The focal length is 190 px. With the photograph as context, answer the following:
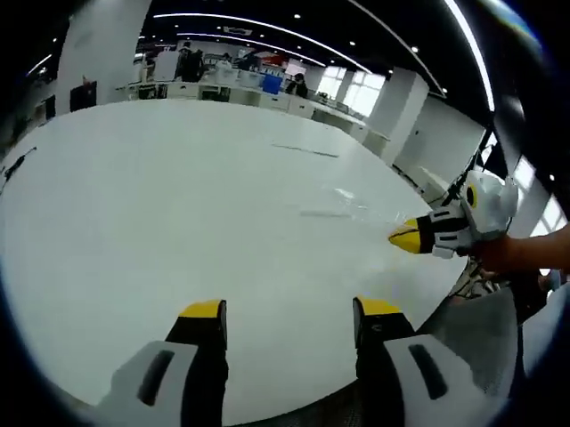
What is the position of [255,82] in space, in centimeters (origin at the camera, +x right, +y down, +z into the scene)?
(-45.1, -172.8, 198.7)

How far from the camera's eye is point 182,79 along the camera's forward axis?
4.737 ft

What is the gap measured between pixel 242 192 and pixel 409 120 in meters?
4.380

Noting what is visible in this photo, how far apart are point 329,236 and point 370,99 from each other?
5.428 meters

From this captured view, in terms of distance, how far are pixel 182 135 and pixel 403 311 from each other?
2.142 ft

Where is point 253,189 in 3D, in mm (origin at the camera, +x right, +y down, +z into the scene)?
(-69, -49, 350)

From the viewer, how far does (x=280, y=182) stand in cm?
40.0

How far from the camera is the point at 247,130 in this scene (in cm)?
59.9

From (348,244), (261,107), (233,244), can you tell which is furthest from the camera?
(261,107)

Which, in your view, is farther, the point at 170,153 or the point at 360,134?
the point at 360,134

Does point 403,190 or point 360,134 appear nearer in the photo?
point 403,190

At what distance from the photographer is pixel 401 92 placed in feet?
9.546

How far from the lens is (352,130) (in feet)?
8.963

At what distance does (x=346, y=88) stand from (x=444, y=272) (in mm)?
6225

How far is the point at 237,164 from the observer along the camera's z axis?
402 millimetres

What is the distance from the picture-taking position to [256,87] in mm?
2046

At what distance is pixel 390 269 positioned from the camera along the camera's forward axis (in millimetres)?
308
